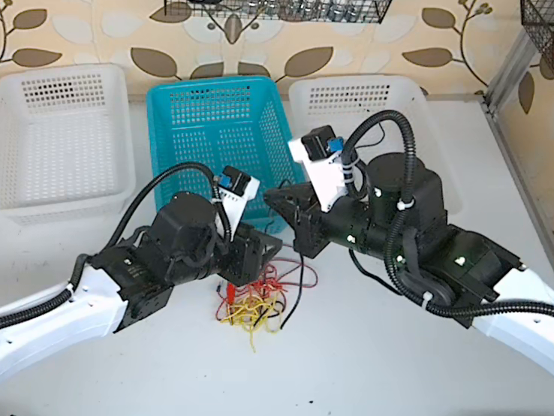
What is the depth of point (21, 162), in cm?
110.8
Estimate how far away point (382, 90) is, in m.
1.125
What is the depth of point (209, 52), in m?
1.167
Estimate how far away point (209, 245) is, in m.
0.639
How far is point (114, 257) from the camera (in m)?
0.623
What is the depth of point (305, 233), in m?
0.626
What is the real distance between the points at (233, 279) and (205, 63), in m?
0.589
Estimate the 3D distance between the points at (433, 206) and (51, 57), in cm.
88.4
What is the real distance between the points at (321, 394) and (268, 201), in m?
0.341
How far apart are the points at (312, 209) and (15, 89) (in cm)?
74.0
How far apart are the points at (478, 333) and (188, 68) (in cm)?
81.4
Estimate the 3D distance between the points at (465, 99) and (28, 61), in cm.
96.4
